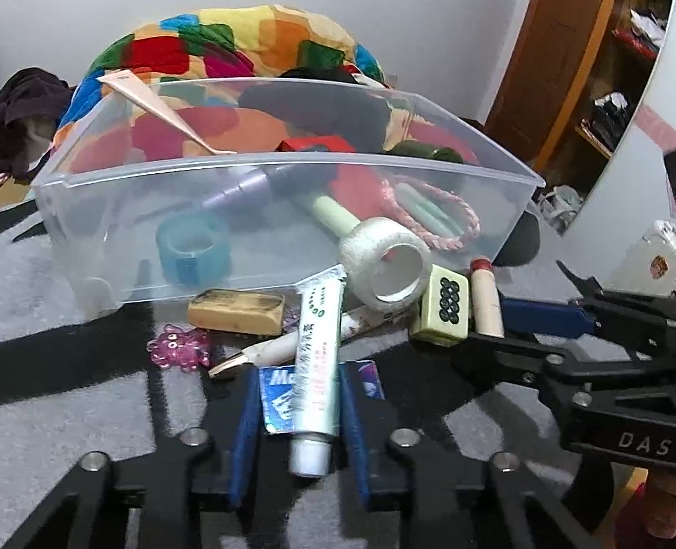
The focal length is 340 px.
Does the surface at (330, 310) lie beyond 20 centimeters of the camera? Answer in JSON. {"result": false}
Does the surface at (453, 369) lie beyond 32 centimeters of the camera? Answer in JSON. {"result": false}
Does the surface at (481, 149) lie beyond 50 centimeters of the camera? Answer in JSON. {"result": false}
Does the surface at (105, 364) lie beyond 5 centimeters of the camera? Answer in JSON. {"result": true}
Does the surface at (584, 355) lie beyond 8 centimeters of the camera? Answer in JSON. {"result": true}
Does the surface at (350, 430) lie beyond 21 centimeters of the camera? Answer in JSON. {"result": false}
